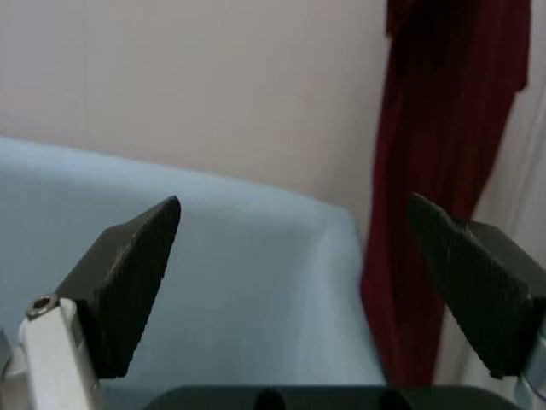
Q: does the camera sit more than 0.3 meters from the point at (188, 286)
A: yes
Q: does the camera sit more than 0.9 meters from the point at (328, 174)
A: no
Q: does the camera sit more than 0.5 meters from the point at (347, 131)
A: yes
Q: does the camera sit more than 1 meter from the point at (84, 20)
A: no
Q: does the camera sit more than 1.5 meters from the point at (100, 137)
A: no
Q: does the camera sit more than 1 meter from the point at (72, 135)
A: no
